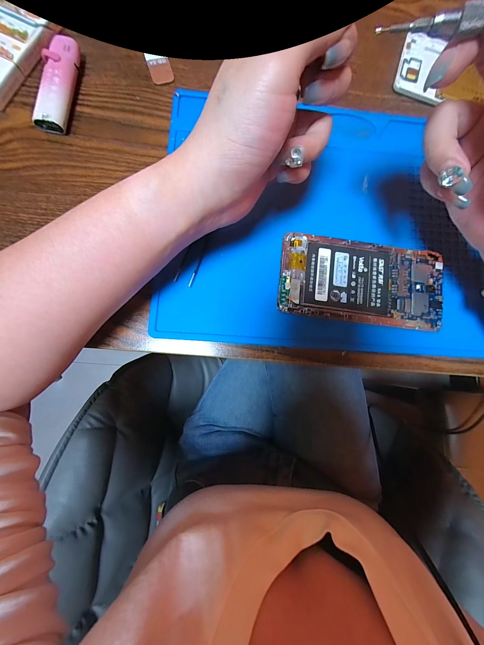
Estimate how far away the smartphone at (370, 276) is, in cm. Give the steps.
Edges: (279, 271), (443, 293)
Physical size across the view ≈ 14.1 cm
Apparent size = √((443 - 279)² + (293 - 271)²) = 165 px
Focal length ≈ 240 px
Distance = focal length × physical size / apparent size = 240 × 14.1 / 165 = 20.5 cm
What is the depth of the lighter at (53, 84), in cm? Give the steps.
Edges: (64, 34), (50, 133)
Physical size across the view ≈ 8.7 cm
Apparent size = √((64 - 50)² + (133 - 34)²) = 100 px
Distance = focal length × physical size / apparent size = 240 × 8.7 / 100 = 20.9 cm
